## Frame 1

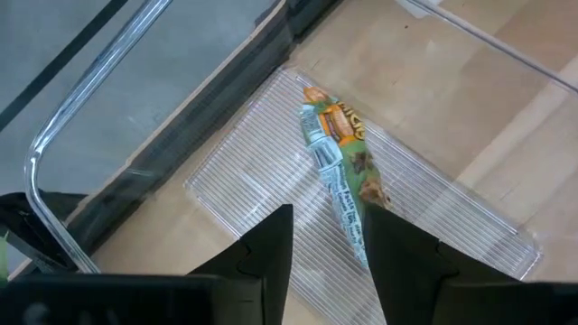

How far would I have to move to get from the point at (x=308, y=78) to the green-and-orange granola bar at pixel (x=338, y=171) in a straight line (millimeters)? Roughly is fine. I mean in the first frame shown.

75 mm

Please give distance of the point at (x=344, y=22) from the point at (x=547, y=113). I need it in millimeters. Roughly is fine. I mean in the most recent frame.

146 mm

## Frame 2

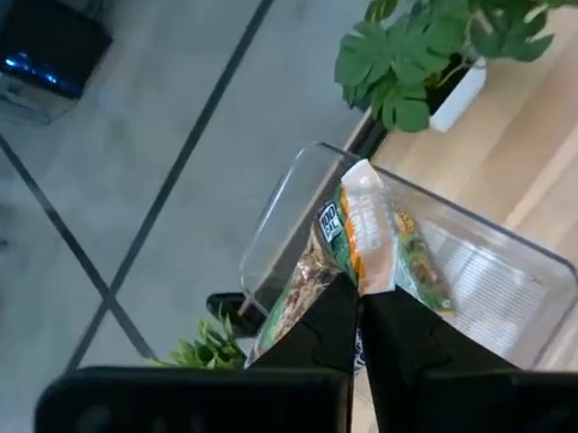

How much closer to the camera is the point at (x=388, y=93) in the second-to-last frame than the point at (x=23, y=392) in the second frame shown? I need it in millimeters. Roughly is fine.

1950 mm

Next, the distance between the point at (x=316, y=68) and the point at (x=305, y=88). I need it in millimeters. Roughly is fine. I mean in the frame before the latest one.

19 mm

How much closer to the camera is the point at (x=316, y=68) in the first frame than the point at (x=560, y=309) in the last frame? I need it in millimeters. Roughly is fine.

95 mm

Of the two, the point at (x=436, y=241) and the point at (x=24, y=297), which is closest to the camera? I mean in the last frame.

The point at (x=436, y=241)

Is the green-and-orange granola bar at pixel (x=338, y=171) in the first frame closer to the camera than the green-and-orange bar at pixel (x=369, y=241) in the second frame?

Nope

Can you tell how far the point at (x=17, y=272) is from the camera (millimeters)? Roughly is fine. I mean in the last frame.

2352 mm

